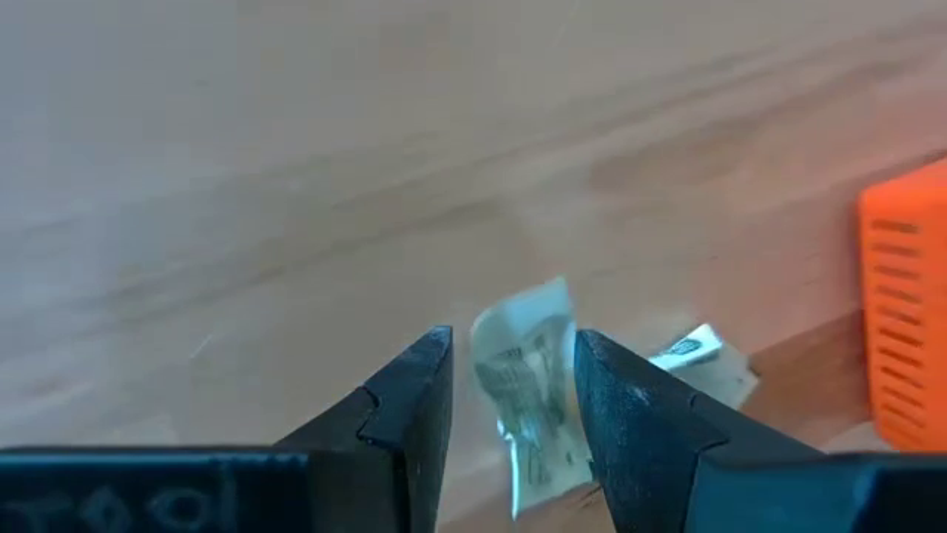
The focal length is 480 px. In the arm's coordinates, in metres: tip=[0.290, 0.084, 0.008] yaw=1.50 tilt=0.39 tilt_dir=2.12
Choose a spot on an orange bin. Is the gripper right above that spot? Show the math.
Orange bin: pixel (903, 209)
Where the gripper would land: (506, 344)
Offset right in the image ≈ 0.116 m
Offset up in the image ≈ 0.032 m
Image right, in the arm's axes = (cos(yaw), sin(yaw)) = (cos(1.50), sin(1.50)) = (0.071, 0.997)
Image up, in the arm's axes = (-sin(yaw), cos(yaw)) = (-0.997, 0.071)
Move = offset right · image right + offset up · image up = 0.116 · (0.071, 0.997) + 0.032 · (-0.997, 0.071) = (-0.024, 0.118) m
Goal = tip + move = (0.290, 0.084) + (-0.024, 0.118) = (0.266, 0.202) m
Length of the move = √((-0.024)² + 0.118²) = 0.120 m
Lined up (within 0.02 m)? 0.120 ≥ 0.02, so no
